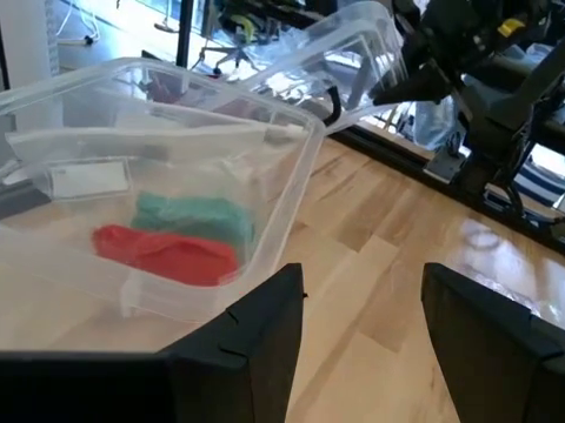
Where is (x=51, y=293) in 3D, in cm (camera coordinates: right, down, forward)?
(-18.5, 6.6, 32.1)

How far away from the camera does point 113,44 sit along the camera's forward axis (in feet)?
10.566

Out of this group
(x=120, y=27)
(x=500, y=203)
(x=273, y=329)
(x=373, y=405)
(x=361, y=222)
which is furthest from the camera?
(x=120, y=27)

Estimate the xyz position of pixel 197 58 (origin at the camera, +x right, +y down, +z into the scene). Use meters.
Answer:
(-0.731, -1.331, 3.382)

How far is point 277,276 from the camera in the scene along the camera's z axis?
9.6 cm

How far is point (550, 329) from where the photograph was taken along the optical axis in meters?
0.062

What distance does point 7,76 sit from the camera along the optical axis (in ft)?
4.685

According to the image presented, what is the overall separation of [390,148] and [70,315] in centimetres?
59.5

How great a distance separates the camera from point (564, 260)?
56.5cm

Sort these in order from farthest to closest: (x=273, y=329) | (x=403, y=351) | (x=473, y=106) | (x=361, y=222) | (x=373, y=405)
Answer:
(x=361, y=222) > (x=473, y=106) > (x=403, y=351) > (x=373, y=405) > (x=273, y=329)

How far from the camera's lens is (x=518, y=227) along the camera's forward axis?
60.9 centimetres

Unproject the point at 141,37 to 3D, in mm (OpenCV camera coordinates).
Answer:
(-1260, -1577, 3558)

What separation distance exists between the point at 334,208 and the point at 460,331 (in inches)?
18.00

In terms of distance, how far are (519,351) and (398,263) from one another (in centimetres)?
42.1

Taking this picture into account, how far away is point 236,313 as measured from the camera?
0.245ft

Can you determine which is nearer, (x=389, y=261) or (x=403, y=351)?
(x=403, y=351)

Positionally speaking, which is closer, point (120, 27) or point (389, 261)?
point (389, 261)

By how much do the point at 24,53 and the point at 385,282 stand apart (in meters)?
1.512

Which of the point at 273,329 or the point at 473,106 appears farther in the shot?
the point at 473,106

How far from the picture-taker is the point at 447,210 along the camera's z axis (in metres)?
0.607

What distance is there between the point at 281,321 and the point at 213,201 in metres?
0.271

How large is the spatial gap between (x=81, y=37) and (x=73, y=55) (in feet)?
1.562

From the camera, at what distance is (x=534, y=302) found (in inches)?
18.07
